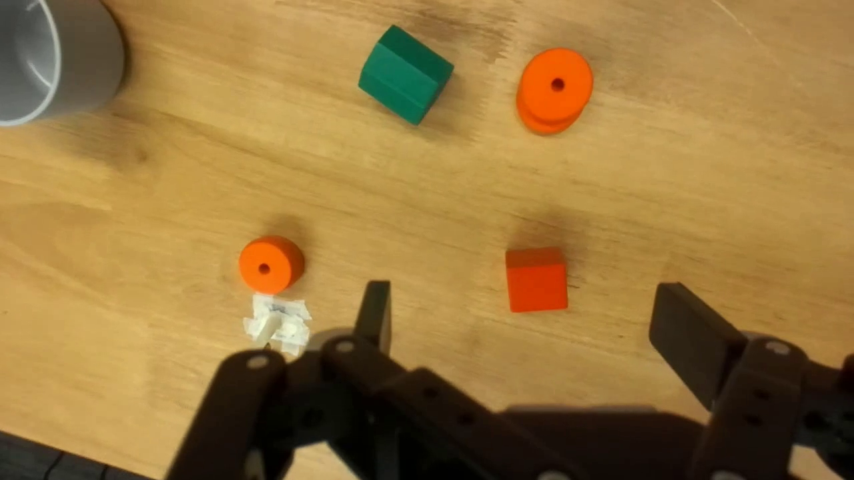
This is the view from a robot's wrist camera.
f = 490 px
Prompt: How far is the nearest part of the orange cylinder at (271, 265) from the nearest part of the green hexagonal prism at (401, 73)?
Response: 10.9 cm

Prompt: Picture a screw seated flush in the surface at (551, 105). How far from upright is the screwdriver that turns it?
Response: 2°

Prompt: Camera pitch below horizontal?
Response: 72°

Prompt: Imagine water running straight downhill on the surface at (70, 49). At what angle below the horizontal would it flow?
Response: 82°

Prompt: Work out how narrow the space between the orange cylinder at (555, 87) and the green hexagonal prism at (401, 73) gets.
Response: 3.6 cm

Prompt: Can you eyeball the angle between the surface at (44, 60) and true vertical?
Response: 87°

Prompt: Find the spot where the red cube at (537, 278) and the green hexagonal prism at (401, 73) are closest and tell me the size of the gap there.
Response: 9.1 cm

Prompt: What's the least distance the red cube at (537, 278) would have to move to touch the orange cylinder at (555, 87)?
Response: 6.7 cm

